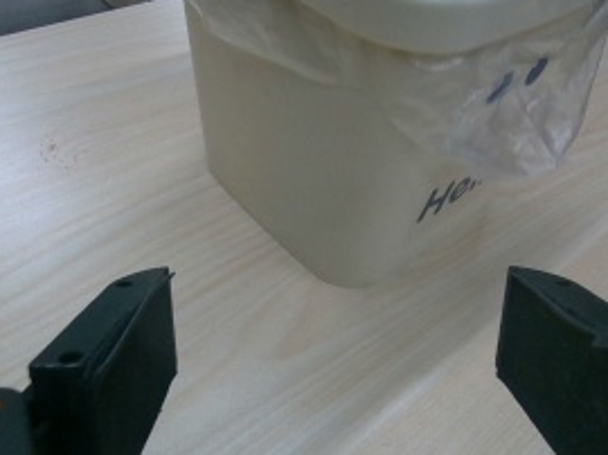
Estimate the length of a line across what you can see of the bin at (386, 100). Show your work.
Actual size ≈ 18.0 cm
Edge pixels: (206, 140), (570, 140)
Apparent size = 570 − 206 = 364 px
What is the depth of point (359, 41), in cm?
14.9
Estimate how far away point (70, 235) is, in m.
0.26
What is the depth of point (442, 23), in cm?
13.7
